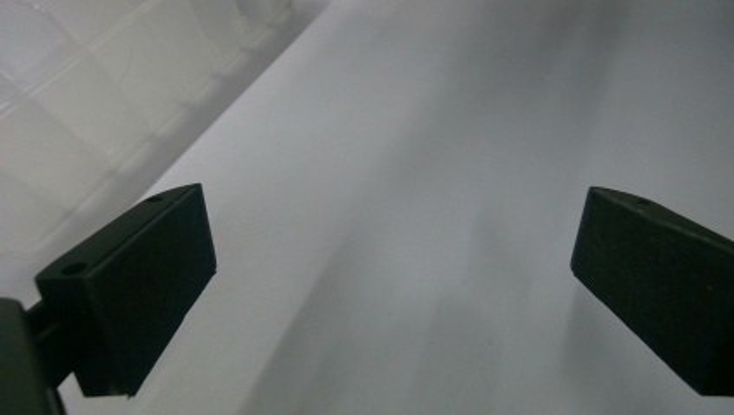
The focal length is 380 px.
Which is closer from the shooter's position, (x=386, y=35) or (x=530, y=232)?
(x=530, y=232)

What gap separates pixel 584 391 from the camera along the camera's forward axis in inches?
4.18

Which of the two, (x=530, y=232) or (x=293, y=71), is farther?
(x=293, y=71)

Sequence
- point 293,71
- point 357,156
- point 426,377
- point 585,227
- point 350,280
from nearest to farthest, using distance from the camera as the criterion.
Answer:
point 585,227 → point 426,377 → point 350,280 → point 357,156 → point 293,71

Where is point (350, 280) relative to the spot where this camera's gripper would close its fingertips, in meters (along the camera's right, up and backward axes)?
(-0.016, -0.024, -0.021)

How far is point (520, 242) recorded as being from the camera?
0.439 ft

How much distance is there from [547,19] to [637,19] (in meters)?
0.044

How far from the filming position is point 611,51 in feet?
0.603

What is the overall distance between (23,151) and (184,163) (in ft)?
0.181

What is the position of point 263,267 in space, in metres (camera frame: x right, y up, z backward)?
(-0.038, -0.022, -0.139)

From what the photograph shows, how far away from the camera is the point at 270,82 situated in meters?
0.199

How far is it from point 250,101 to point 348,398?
0.148m

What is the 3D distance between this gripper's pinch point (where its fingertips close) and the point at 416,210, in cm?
3.6

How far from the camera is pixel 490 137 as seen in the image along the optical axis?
16.2cm

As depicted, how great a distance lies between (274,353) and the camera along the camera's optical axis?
0.121m

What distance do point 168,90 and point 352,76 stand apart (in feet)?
0.296

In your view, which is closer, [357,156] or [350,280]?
[350,280]

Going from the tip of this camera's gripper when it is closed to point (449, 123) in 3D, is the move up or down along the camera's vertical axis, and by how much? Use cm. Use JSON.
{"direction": "up", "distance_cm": 4.0}

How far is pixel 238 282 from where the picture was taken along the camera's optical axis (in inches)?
5.39

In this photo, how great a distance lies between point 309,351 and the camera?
12.1 cm

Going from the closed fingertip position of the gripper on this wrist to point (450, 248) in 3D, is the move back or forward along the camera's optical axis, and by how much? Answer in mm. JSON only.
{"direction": "forward", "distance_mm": 24}

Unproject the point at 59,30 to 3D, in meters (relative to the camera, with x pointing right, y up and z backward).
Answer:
(-0.112, 0.065, -0.136)

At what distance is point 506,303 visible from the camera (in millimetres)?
122

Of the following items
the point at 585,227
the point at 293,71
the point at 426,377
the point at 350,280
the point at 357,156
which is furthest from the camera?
the point at 293,71

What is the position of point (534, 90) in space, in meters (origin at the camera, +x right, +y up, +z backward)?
(0.078, 0.055, -0.174)

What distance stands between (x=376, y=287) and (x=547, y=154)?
90 millimetres

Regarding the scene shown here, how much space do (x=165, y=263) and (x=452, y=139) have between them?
128 millimetres
